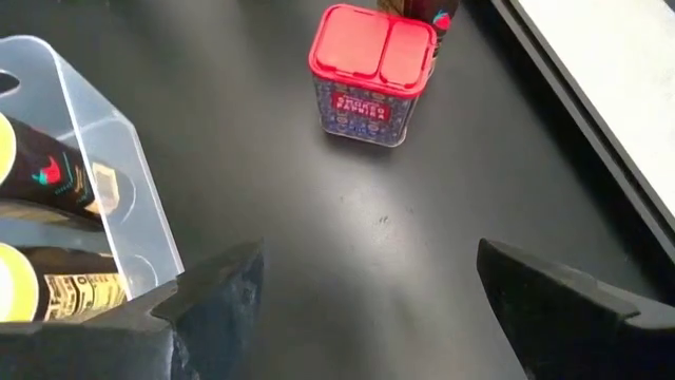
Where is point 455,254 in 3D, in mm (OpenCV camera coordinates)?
(81, 44, 243)

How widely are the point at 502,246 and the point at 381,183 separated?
0.160m

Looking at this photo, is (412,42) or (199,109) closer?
(412,42)

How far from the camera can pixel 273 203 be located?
253 millimetres

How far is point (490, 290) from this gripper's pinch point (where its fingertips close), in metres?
0.036

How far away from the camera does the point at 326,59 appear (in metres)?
0.186

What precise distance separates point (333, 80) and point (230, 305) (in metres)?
0.141

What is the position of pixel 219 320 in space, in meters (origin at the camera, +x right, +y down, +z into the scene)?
(-0.028, 0.029, 0.077)

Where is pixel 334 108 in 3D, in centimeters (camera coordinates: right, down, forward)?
(-0.4, -5.4, 22.1)

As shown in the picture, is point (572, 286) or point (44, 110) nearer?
point (572, 286)

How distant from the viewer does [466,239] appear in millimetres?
245

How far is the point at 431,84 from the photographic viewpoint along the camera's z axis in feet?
0.900

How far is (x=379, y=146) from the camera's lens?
0.262 meters

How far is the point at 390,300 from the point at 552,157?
6.42 inches

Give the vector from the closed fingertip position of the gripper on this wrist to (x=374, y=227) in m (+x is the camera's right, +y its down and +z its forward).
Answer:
(0.013, 0.007, 0.139)

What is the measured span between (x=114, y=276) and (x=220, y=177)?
0.311 feet

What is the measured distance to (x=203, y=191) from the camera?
25.5 cm

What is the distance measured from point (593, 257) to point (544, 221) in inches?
1.60

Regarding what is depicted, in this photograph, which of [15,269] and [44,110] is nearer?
[15,269]

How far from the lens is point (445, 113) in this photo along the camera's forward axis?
0.880ft

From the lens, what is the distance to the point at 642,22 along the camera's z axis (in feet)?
0.938

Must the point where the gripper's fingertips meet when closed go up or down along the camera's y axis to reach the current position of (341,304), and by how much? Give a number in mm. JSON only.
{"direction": "down", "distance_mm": 59}

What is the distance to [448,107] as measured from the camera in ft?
0.884

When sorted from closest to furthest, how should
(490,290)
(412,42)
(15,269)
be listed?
(490,290), (15,269), (412,42)

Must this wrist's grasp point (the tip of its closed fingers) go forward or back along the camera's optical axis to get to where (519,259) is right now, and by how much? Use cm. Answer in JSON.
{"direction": "back", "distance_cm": 2.2}

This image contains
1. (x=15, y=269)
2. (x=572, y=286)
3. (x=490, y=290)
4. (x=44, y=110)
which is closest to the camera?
(x=572, y=286)

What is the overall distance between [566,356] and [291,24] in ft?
0.964
